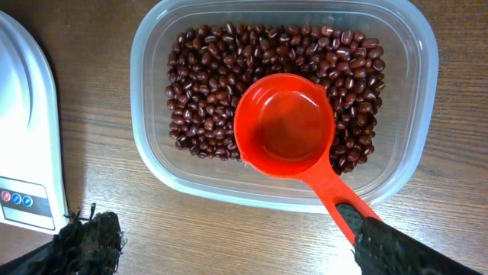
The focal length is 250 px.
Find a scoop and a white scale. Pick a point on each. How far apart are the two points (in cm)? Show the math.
Scoop: pixel (284, 119), depth ≈ 15.3 cm
White scale: pixel (33, 198), depth ≈ 25.2 cm
Gap across the image ≈ 25.2 cm
Depth gap = 25.2 - 15.3 = 9.9 cm
Straight-line distance = sqrt(gap across the image^2 + depth gap^2) = sqrt(25.2^2 + 9.9^2) = 27.1 cm
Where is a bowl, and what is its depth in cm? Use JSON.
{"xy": [395, 29], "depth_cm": 12.1}
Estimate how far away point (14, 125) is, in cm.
21.9
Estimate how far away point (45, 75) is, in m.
0.224
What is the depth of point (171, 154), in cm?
18.5
